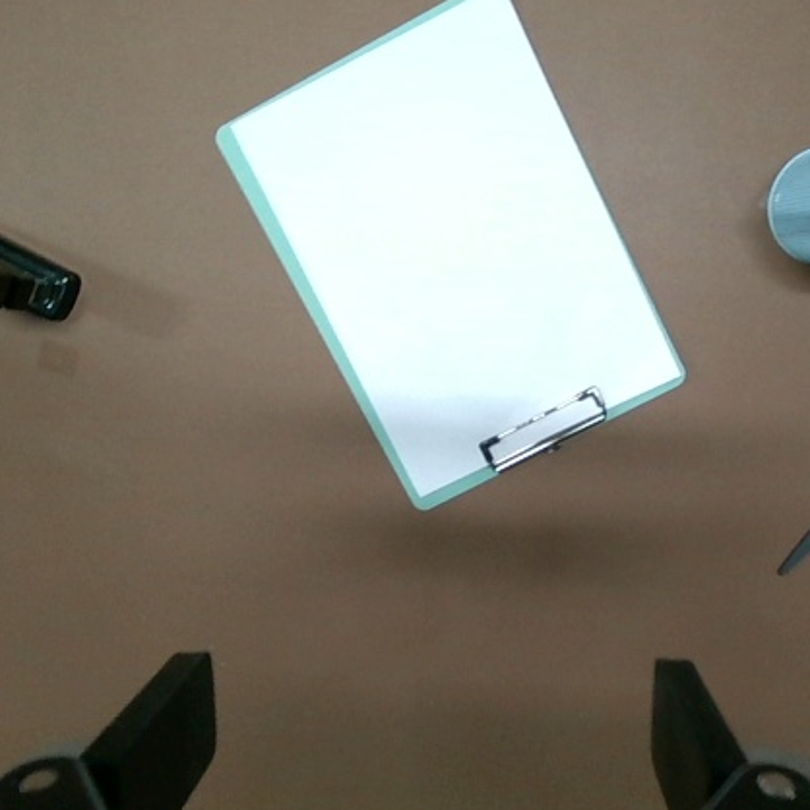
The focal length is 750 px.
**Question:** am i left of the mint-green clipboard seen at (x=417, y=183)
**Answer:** No

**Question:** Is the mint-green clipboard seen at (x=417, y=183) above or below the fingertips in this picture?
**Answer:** Above

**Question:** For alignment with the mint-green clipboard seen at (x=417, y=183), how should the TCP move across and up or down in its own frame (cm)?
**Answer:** Left 3.6 cm, up 17.1 cm

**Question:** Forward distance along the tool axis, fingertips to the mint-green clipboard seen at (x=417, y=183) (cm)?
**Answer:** 38.2 cm

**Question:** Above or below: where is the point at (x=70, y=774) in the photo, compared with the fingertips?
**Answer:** Below

